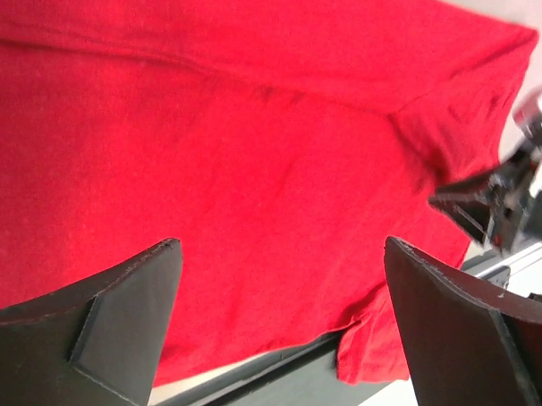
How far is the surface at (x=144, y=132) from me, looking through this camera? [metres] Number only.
0.245
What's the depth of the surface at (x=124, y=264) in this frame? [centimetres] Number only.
11.3
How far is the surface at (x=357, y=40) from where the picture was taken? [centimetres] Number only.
31.5
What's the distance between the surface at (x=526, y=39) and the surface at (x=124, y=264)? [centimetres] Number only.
56.7
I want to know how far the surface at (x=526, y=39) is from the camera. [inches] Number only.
17.8
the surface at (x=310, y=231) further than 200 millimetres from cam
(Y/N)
Y
